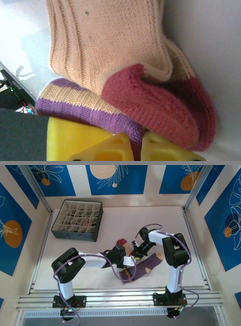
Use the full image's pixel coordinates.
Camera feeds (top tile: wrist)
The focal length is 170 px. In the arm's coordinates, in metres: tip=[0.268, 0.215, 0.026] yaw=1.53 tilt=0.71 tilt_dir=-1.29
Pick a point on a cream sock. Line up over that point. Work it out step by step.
Cream sock: pixel (97, 34)
Spot straight below the gripper: (153, 122)
Error right in the image: about -0.023 m
Error up in the image: about 0.055 m
Image right, in the arm's axes = (cos(yaw), sin(yaw)) = (cos(1.53), sin(1.53)) = (0.041, 0.999)
Image up, in the arm's axes = (-sin(yaw), cos(yaw)) = (-0.999, 0.041)
Move = error right * image right + error up * image up = -0.023 * (0.041, 0.999) + 0.055 * (-0.999, 0.041) = (-0.056, -0.021) m
Goal = tip + move = (0.268, 0.215) + (-0.056, -0.021) = (0.212, 0.194) m
Length of the move = sqrt((-0.056)^2 + (-0.021)^2) = 0.060 m
Lined up before moving (within 0.02 m)? 0.060 >= 0.02, so no
